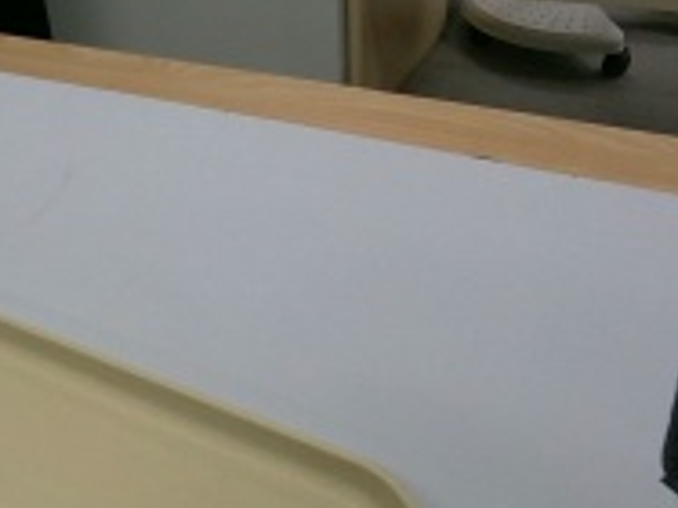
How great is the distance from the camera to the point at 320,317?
0.326 m

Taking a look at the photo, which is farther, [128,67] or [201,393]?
[128,67]

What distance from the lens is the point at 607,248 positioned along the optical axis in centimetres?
36.3

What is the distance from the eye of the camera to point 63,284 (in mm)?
342

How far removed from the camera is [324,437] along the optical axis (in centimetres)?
27.6

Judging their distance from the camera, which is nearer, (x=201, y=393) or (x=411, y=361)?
(x=201, y=393)

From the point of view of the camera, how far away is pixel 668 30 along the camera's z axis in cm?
194.6

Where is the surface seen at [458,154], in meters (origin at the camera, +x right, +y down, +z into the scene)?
(0.064, -0.055, 0.452)

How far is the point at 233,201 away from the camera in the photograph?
0.395 m

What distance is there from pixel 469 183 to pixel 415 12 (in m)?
1.448

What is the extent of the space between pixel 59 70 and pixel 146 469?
1.274ft

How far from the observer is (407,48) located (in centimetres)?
179.8

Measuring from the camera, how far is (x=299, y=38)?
1529mm

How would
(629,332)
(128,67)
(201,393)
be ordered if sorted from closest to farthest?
(201,393)
(629,332)
(128,67)

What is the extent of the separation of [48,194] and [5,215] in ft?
0.088

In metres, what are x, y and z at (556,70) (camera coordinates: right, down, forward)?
(0.464, -0.398, 1.807)

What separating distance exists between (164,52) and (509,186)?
1375mm

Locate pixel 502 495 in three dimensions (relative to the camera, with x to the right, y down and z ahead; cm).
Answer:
(5.1, 7.7, 25.8)

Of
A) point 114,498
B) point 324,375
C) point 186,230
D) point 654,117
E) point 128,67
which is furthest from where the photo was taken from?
point 654,117

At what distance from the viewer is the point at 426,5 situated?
183.6cm

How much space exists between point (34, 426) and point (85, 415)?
0.062 ft

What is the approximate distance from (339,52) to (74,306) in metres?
1.261

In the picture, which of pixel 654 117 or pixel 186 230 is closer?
pixel 186 230
